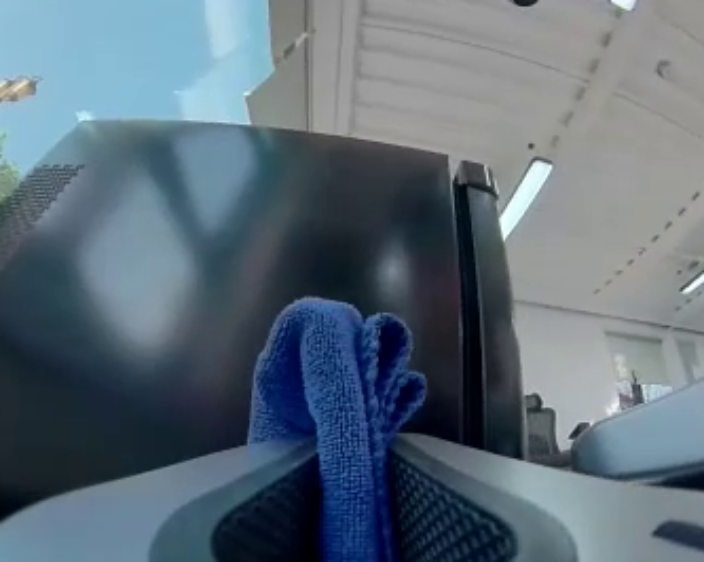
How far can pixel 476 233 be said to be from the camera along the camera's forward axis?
0.625 ft

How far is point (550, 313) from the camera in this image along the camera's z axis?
4.186 metres

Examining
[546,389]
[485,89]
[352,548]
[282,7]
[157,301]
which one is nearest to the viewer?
[352,548]

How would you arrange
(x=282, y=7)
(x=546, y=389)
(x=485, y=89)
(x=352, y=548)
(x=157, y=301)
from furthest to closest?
(x=546, y=389)
(x=485, y=89)
(x=282, y=7)
(x=157, y=301)
(x=352, y=548)

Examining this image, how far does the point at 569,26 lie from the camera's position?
1.682 metres

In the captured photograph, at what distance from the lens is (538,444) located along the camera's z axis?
6.594 ft

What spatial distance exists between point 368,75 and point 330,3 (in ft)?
2.329

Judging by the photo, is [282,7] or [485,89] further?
[485,89]

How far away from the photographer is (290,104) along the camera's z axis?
194.7 centimetres

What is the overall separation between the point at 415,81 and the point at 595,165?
6.287 ft

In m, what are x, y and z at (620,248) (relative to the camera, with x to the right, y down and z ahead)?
(3.352, -0.410, 3.308)

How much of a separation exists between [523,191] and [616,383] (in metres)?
3.400

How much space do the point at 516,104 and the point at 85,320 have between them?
3.021 meters

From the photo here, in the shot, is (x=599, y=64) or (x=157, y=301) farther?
(x=599, y=64)

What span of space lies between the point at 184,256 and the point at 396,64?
269.5 centimetres

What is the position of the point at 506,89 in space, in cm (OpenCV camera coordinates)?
(123.8, -154.3, 221.0)

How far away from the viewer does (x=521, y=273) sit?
398.8cm

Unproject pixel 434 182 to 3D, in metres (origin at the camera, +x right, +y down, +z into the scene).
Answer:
(0.056, -0.067, 0.210)

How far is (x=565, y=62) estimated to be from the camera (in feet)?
6.246

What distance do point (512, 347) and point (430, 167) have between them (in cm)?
13.5

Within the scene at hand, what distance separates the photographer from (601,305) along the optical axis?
4.249 meters

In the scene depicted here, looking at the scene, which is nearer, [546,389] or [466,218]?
[466,218]

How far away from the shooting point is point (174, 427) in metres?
0.117
